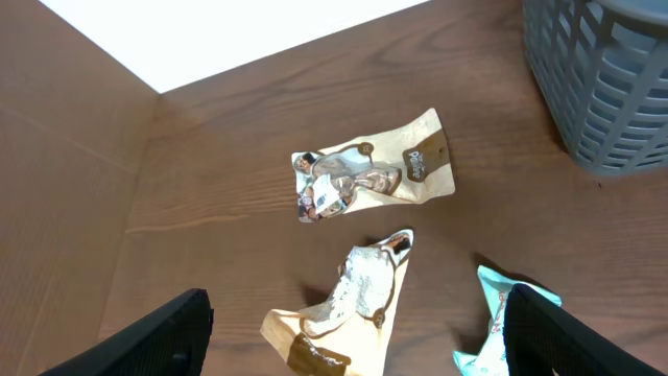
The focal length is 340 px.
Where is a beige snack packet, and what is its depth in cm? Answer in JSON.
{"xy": [386, 168], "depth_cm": 45.6}
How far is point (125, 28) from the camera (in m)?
0.65
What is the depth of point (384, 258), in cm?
40.9
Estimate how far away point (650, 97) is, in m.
0.23
